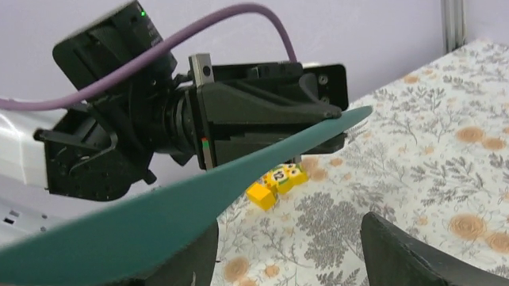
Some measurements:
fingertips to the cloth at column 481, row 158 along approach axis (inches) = 9.8
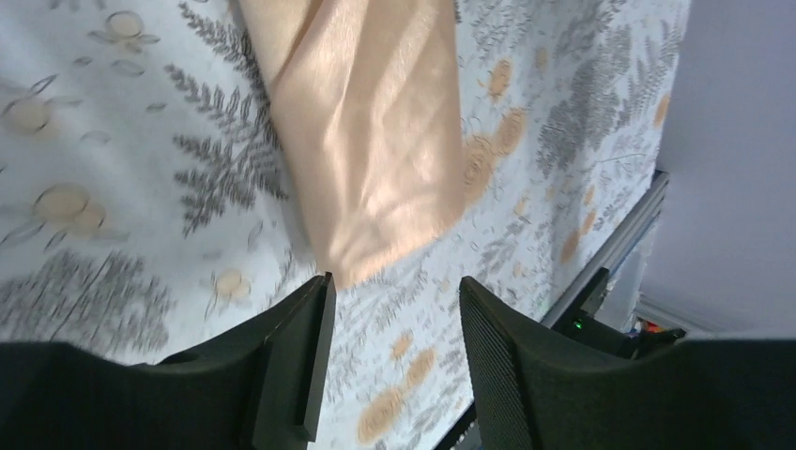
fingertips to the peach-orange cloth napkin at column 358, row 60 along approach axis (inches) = 2.3
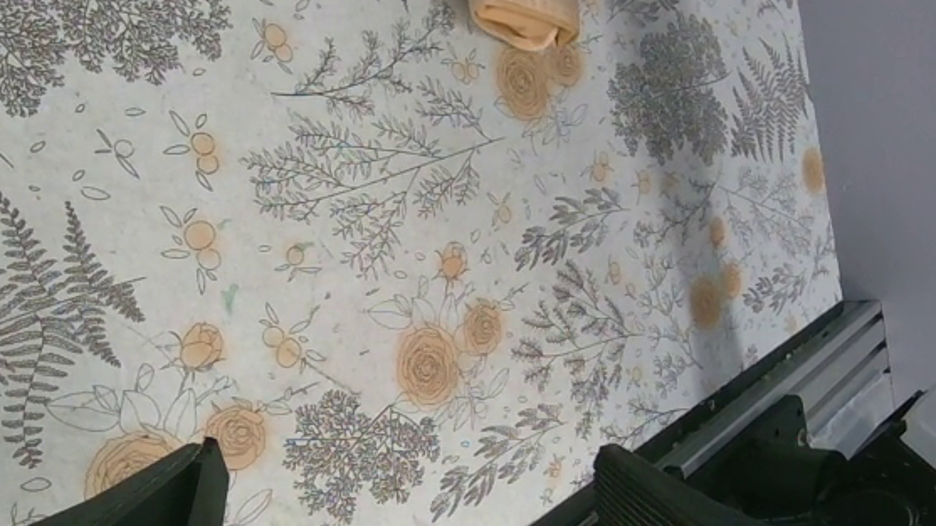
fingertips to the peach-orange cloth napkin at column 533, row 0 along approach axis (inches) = 11.8
